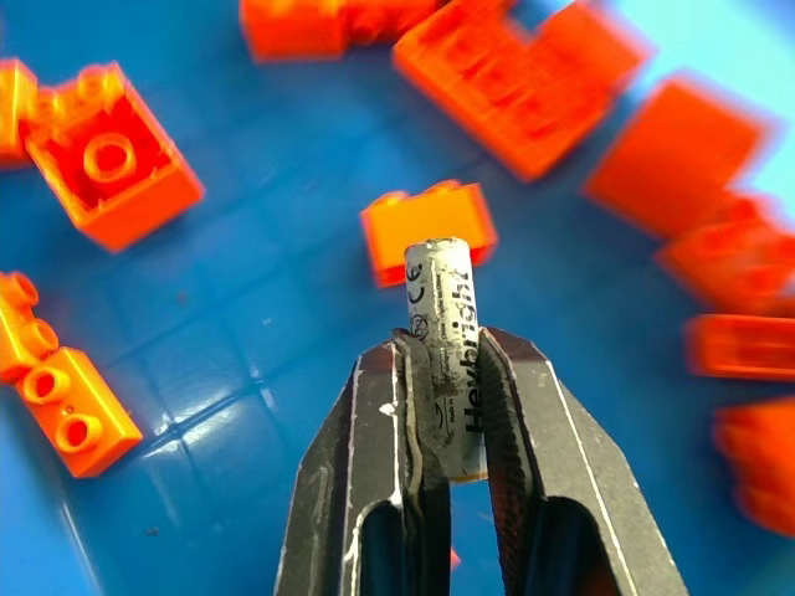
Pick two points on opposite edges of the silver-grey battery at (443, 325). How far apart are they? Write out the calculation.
True span ~ 4.7 cm
Endpoints: (434, 238), (460, 480)
Apparent span = sqrt((460 - 434)**2 + (480 - 238)**2) = 243 px
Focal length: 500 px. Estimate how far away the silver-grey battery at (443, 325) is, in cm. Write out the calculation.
Depth = focal length * true span / apparent span = 500 * 4.7 / 243 = 9.7 cm
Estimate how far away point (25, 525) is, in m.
0.118
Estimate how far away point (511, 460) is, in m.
0.069
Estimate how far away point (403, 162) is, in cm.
15.3
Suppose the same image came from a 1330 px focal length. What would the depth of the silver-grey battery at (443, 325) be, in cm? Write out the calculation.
Depth = focal length * true span / apparent span = 1330 * 4.7 / 243 = 25.7 cm
